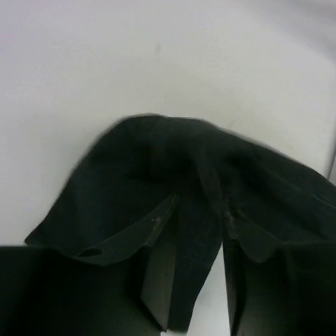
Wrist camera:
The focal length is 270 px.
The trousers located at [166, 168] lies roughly 6in from the fingertips.
